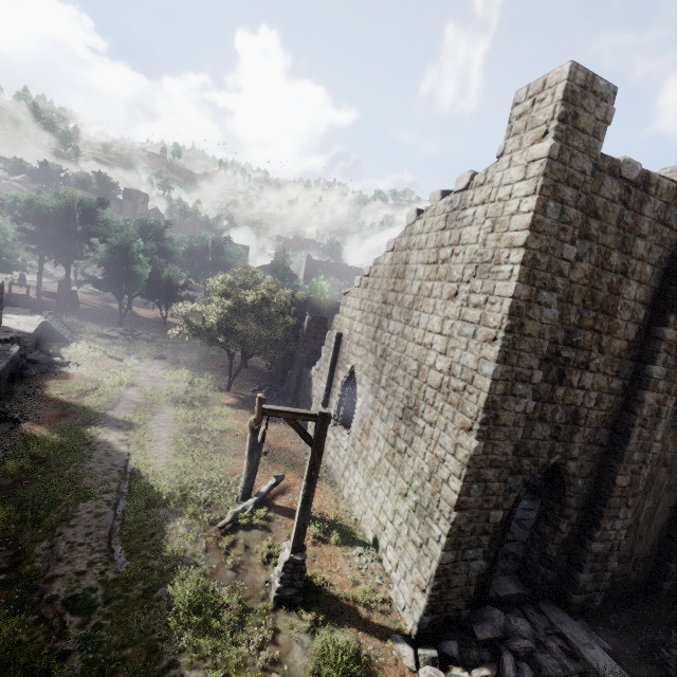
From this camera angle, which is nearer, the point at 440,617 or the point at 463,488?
the point at 463,488

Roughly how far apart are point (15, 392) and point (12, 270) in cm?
2203

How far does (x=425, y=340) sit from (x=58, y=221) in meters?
49.2

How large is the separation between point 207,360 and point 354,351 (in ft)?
64.6

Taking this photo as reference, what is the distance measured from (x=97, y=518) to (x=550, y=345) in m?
12.8

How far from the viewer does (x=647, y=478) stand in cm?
1008

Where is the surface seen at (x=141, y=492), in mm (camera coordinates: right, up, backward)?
(-6370, -4970, -10930)

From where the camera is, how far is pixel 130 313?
42.3 meters

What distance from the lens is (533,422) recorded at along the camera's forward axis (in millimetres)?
8133

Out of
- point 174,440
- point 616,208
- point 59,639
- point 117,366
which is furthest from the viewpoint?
point 117,366

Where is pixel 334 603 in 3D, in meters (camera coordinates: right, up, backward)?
(-0.09, -6.54, -8.36)

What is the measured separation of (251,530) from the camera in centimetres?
1031

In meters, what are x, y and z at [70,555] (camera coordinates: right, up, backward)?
(-6.54, -5.30, -8.25)

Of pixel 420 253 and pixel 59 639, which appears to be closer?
pixel 59 639

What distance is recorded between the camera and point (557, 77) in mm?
6297

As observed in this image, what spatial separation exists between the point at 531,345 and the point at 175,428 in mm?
15103

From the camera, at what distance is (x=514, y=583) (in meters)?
9.62

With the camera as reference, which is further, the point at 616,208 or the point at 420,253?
the point at 420,253

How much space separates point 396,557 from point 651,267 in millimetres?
9990

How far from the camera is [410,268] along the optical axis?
36.1 feet

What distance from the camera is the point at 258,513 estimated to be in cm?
1091

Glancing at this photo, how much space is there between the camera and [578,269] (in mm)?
7602

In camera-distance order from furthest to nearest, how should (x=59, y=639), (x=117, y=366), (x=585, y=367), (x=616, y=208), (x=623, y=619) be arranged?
(x=117, y=366), (x=623, y=619), (x=585, y=367), (x=616, y=208), (x=59, y=639)
